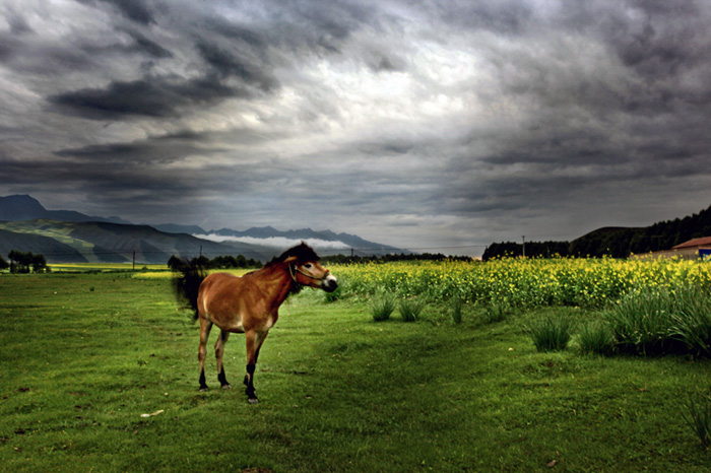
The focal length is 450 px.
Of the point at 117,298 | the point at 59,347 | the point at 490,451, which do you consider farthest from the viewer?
the point at 117,298

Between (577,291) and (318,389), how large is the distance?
939cm

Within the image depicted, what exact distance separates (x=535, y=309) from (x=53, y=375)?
39.8 feet

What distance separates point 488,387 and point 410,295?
10.8m

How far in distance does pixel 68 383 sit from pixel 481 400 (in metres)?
6.78

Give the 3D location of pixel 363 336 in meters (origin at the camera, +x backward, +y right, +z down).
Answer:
(-12.37, 0.21, 2.75)

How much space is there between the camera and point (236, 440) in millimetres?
5238

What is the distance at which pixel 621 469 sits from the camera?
14.6 ft

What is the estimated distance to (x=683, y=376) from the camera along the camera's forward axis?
20.7 feet

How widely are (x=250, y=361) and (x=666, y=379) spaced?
573 centimetres

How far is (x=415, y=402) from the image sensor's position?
738 centimetres

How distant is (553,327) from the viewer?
9039 mm

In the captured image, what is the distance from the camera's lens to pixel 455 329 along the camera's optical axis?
13.1 m

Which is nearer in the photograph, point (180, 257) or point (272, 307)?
point (272, 307)

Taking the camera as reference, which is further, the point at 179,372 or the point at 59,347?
the point at 59,347

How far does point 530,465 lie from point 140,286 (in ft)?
90.0

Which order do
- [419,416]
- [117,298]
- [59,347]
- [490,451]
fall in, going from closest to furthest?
[490,451] < [419,416] < [59,347] < [117,298]

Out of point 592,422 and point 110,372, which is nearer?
point 592,422

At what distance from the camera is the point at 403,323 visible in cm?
1429

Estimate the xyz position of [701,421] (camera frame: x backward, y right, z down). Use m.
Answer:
(-4.45, 3.42, 1.83)

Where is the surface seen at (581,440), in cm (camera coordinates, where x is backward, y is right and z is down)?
(-515, 258, 233)

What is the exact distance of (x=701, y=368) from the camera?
21.2 feet

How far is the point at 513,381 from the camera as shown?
773cm
